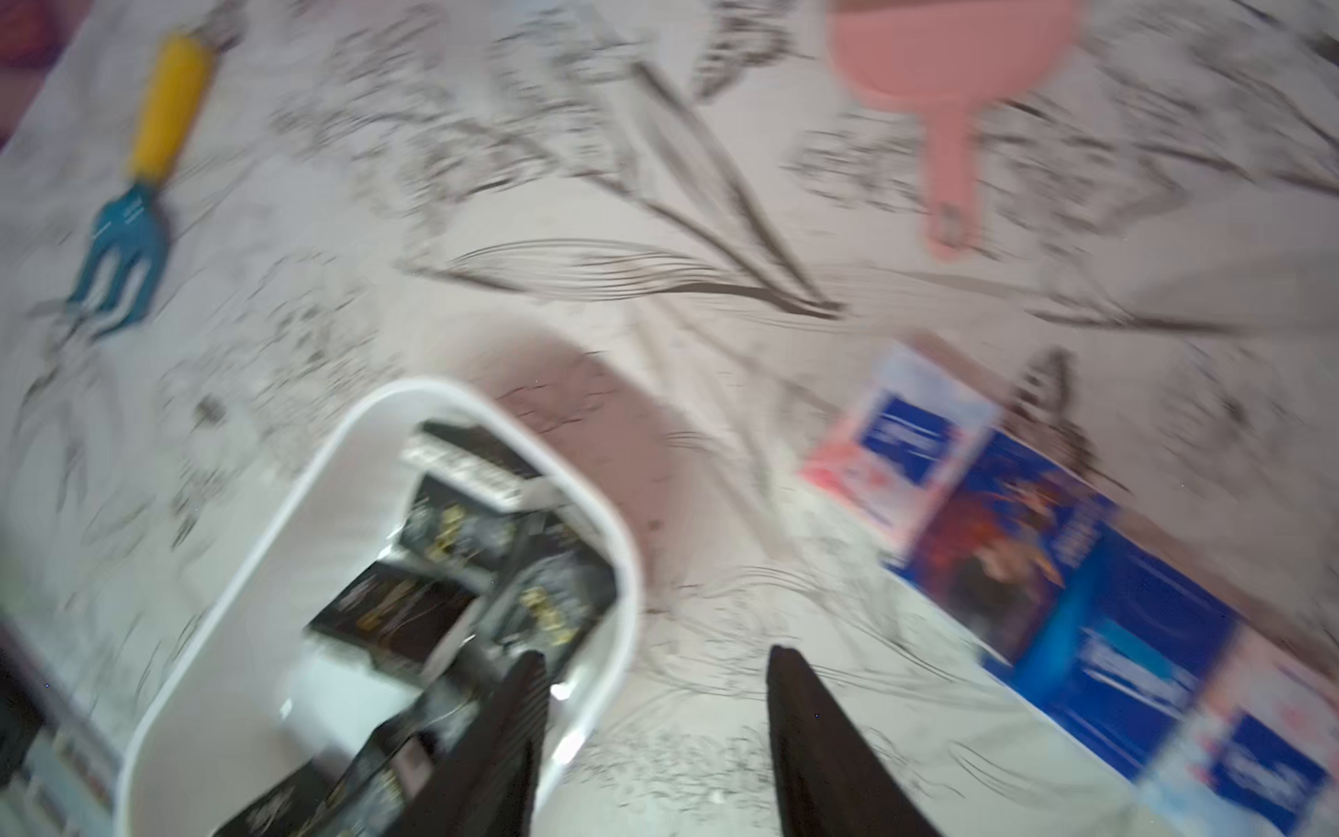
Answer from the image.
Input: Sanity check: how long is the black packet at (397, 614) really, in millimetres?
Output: Approximately 62 mm
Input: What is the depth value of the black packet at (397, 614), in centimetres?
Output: Approximately 22.7 cm
